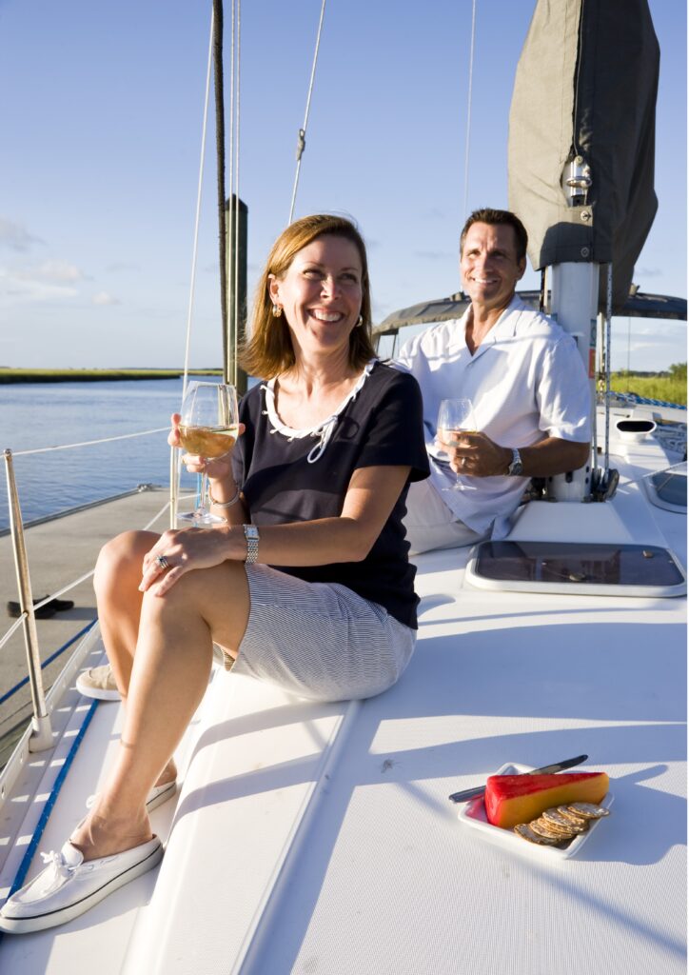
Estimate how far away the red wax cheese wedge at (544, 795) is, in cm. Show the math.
Edges: (483, 802), (606, 797)
Physical size across the line of sight ≈ 18.7 cm
Size in pixels = √((606 - 483)² + (802 - 797)²) = 123 px
Focal length ≈ 800 px
Depth = focal length · physical size / size in pixels = 800 · 18.7 / 123 = 121.6 cm
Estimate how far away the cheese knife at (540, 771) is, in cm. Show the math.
Edges: (450, 801), (588, 759)
Physical size across the line of sight ≈ 23.1 cm
Size in pixels = √((588 - 450)² + (801 - 759)²) = 144 px
Depth = focal length · physical size / size in pixels = 800 · 23.1 / 144 = 128.3 cm
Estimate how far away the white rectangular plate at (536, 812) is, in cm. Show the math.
Edges: (467, 801), (605, 816)
Physical size across the line of sight ≈ 20.3 cm
Size in pixels = √((605 - 467)² + (816 - 801)²) = 139 px
Depth = focal length · physical size / size in pixels = 800 · 20.3 / 139 = 116.8 cm
